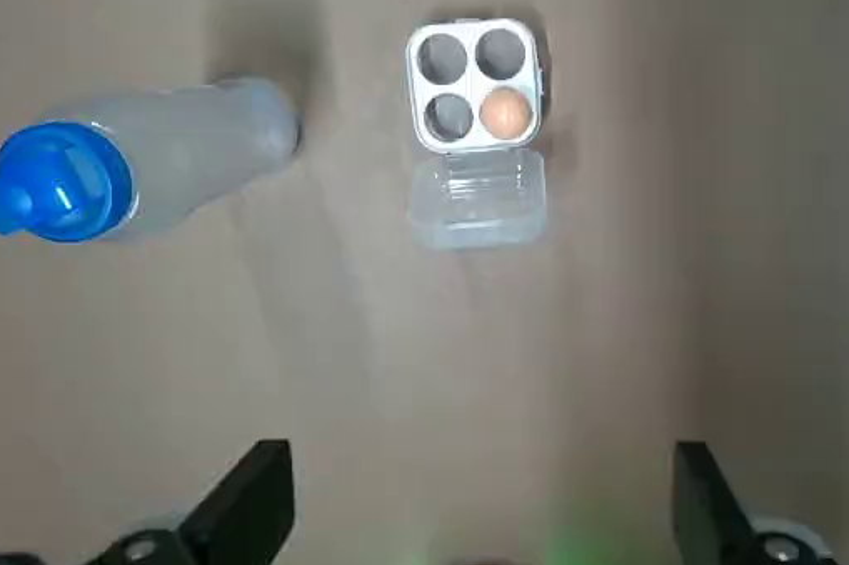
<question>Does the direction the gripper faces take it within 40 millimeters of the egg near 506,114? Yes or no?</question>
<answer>no</answer>
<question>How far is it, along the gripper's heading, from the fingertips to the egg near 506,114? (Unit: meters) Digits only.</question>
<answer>0.373</answer>
